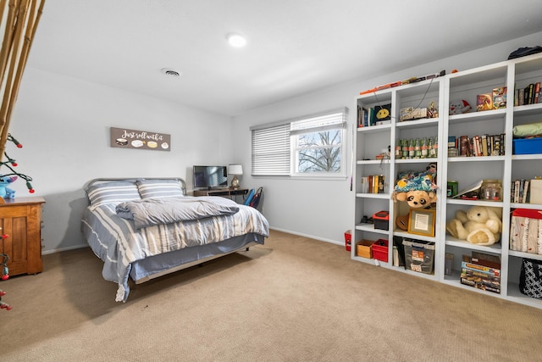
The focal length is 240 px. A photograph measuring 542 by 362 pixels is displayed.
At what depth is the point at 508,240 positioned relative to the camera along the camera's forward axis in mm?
2057

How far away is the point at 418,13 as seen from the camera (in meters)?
1.92

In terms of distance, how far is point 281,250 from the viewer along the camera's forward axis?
3.23m

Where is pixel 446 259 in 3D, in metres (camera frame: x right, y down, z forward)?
(1.77, 0.79, 2.40)

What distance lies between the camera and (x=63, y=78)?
3156 millimetres

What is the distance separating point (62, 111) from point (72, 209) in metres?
1.32

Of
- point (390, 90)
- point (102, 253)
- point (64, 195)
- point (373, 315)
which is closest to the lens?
point (373, 315)

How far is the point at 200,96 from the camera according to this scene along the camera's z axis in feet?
12.8

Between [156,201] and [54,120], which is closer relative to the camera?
[156,201]

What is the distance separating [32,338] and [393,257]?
311cm

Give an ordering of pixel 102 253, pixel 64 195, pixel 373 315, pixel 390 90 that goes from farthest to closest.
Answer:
pixel 64 195, pixel 390 90, pixel 102 253, pixel 373 315

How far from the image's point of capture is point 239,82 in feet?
10.9

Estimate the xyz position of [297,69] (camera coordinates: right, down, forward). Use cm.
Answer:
(33, -137, 294)

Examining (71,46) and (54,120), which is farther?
(54,120)

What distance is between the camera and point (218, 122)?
494 cm

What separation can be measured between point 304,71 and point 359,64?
0.65 meters

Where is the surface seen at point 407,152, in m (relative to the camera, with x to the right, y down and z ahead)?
(1.52, -0.32, 2.65)

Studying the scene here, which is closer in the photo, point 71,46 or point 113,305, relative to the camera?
point 113,305

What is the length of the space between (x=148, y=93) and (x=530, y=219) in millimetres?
4797

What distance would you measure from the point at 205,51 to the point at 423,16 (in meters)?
2.01

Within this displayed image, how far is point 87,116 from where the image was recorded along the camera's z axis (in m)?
3.35

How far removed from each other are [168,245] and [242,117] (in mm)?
3449

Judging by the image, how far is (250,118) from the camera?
189 inches
